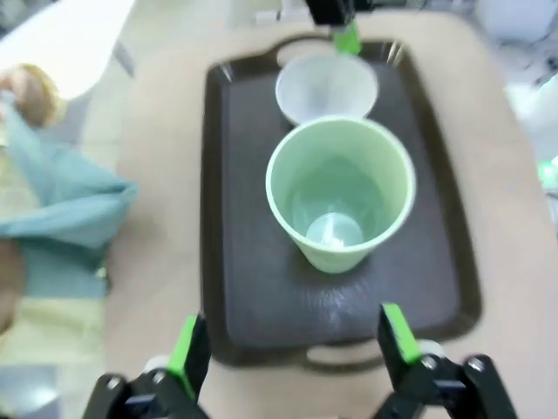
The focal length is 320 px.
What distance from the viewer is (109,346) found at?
328 mm

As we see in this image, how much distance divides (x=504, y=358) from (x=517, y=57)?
2.06 meters

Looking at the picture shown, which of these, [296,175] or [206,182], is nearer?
[296,175]

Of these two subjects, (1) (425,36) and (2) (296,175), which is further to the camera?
(1) (425,36)

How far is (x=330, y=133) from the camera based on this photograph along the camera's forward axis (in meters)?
0.20

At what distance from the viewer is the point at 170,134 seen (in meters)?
0.41

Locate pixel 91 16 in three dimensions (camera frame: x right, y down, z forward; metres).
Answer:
(-0.506, -0.538, 0.631)

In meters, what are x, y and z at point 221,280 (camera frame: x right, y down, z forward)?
(-0.061, 0.071, 0.332)

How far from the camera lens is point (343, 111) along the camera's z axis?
37.5 centimetres

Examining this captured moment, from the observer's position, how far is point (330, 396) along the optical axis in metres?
0.28

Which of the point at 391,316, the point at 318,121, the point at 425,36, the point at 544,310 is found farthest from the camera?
the point at 425,36

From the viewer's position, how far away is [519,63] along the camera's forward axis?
1387 mm

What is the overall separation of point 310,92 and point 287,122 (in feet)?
0.18

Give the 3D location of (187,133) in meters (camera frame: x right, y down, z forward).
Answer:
(-0.122, -0.111, 0.410)

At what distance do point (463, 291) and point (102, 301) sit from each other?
1.388 feet

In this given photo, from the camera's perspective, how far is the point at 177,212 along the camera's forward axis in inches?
14.68

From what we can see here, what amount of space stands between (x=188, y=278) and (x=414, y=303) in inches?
9.74

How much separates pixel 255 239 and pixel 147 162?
19.0 cm

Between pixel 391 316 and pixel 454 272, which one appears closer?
pixel 391 316

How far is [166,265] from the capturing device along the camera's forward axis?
353 mm

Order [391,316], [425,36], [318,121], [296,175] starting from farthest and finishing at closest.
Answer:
[425,36] → [296,175] → [318,121] → [391,316]

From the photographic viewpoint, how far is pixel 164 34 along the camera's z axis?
1.87 metres

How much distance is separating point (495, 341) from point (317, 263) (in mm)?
229
